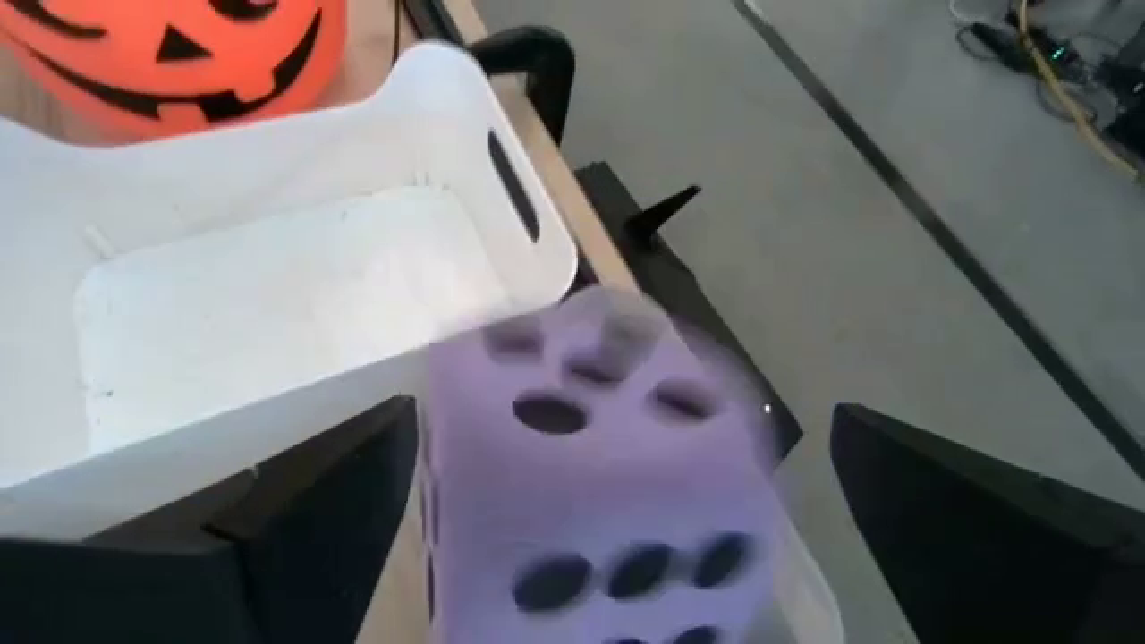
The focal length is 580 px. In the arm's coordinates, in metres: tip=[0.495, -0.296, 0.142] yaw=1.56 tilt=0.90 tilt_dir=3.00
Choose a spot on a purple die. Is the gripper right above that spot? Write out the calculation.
Purple die: at (542, 566)
Going straight down, the gripper lands at: (540, 553)
Offset right in the image: about -0.009 m
Offset up in the image: about -0.016 m
Image right, in the arm's axes = (cos(yaw), sin(yaw)) = (cos(1.56), sin(1.56)) = (0.011, 1.000)
Image up, in the arm's axes = (-sin(yaw), cos(yaw)) = (-1.000, 0.011)
Move = offset right * image right + offset up * image up = -0.009 * (0.011, 1.000) + (-0.016) * (-1.000, 0.011) = (0.016, -0.009) m
Goal = tip + move = (0.495, -0.296) + (0.016, -0.009) = (0.511, -0.305) m
Distance to move = sqrt(0.016^2 + (-0.009)^2) = 0.018 m
Lined up (within 0.02 m)? 0.018 < 0.02, so yes
